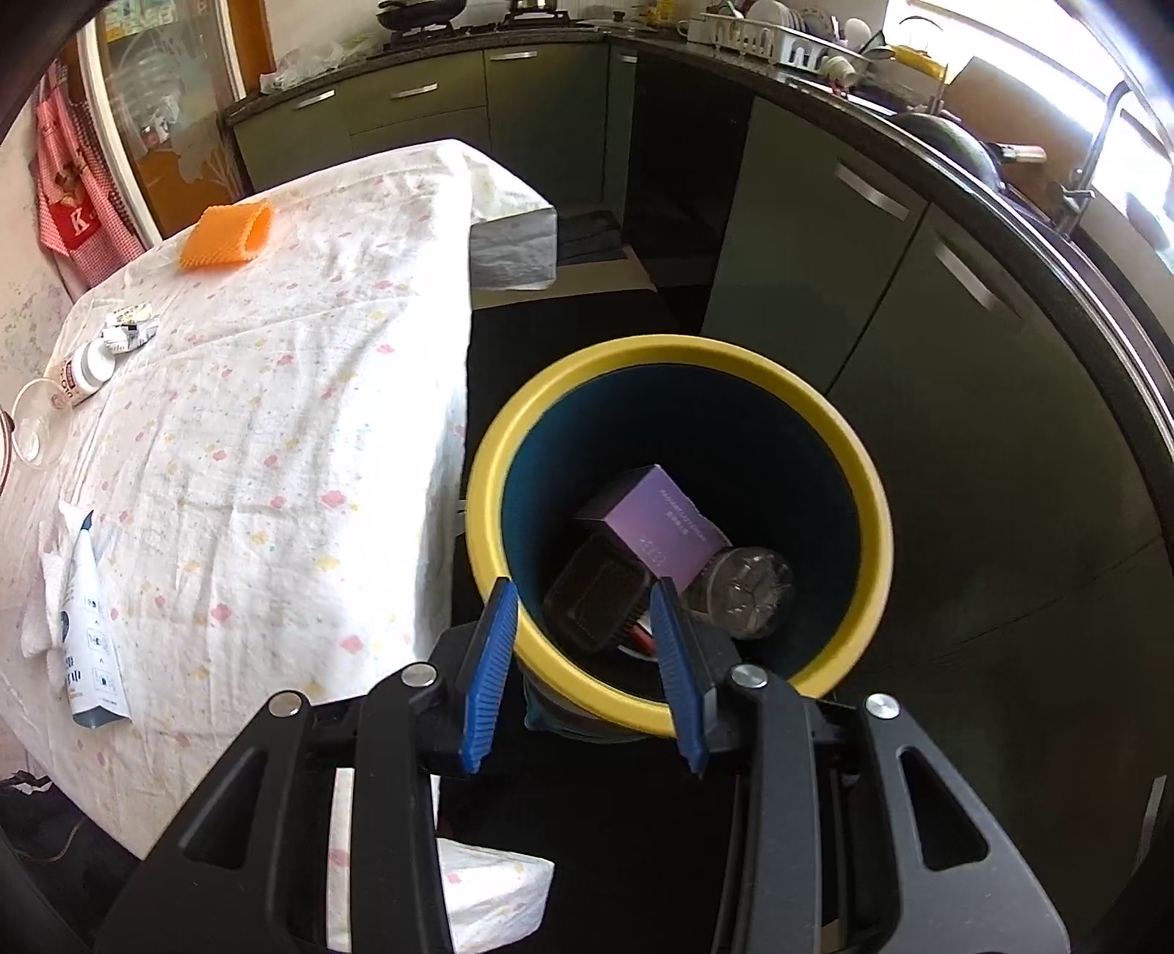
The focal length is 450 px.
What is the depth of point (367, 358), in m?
0.204
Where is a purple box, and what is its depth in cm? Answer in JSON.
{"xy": [646, 511], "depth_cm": 29.0}
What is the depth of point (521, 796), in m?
0.655
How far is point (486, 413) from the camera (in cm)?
105.5
